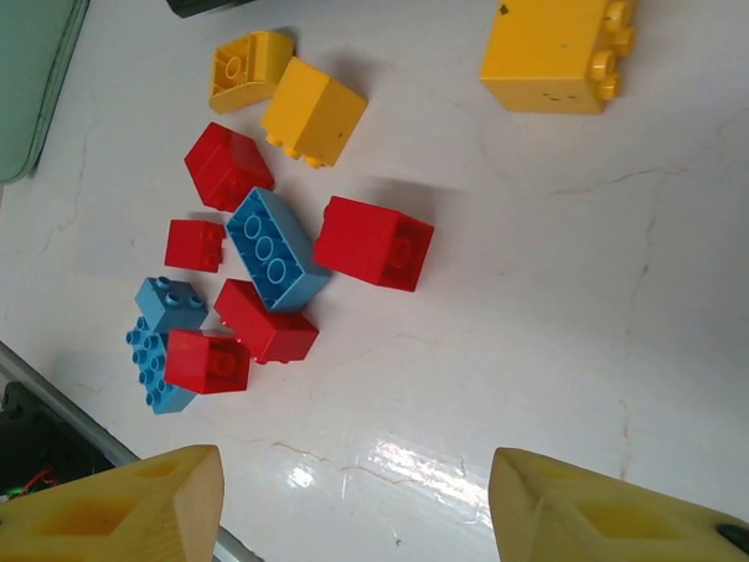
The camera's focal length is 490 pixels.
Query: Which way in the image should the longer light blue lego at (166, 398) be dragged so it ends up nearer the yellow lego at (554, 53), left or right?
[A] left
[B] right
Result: B
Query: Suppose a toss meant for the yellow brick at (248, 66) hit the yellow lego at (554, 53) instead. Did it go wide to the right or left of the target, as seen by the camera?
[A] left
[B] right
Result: B
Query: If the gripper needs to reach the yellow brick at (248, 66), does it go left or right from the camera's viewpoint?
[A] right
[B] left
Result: B
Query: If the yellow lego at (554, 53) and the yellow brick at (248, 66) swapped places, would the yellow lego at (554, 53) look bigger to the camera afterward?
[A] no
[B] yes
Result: A
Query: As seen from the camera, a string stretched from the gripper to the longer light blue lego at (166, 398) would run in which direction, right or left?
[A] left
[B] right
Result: A
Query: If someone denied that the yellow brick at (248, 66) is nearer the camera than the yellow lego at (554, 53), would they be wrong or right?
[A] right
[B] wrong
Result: A
